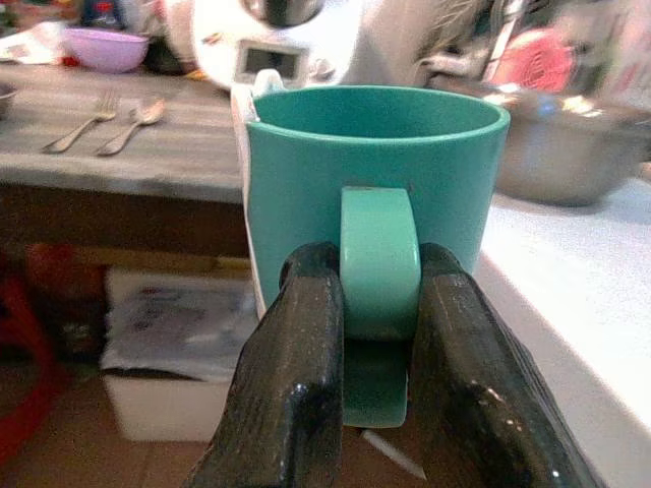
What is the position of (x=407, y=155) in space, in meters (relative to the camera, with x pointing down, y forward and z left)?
(-0.018, 0.089, -0.018)

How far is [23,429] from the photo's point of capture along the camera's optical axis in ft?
2.691

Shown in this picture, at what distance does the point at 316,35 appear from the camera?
2.410 feet

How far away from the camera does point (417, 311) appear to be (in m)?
0.074

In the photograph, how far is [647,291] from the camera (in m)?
0.320

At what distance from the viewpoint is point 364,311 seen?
0.243ft

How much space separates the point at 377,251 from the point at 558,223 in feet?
1.380

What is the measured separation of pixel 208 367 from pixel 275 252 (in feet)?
2.501

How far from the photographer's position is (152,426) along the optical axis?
888 mm

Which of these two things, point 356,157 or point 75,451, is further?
point 75,451

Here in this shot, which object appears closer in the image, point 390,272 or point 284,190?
point 390,272

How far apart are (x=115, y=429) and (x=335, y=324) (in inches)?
41.60

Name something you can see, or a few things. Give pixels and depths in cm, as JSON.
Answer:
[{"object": "teal mug", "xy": [377, 192], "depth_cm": 8.9}]

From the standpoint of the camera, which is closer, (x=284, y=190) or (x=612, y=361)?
(x=284, y=190)

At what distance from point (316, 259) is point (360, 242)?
0.011m

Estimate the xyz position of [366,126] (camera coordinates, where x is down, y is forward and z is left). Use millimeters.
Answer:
(-46, 170, -17)

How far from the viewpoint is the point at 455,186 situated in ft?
0.327

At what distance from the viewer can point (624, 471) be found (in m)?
0.189
